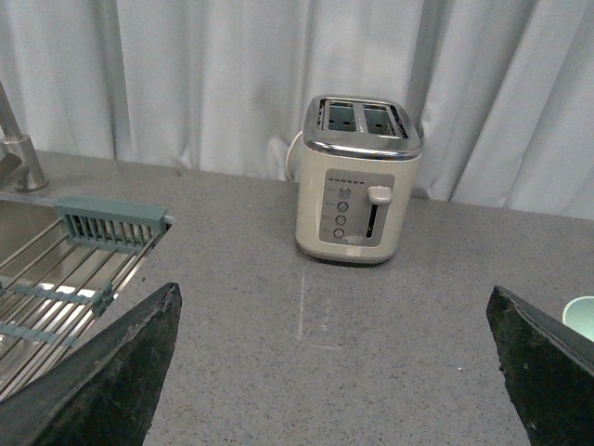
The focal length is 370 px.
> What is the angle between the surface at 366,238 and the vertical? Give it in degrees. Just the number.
3
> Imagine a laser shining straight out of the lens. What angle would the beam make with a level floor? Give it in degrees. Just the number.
33
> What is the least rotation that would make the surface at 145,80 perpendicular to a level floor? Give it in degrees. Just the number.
5
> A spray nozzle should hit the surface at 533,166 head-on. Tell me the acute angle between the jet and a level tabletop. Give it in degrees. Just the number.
1
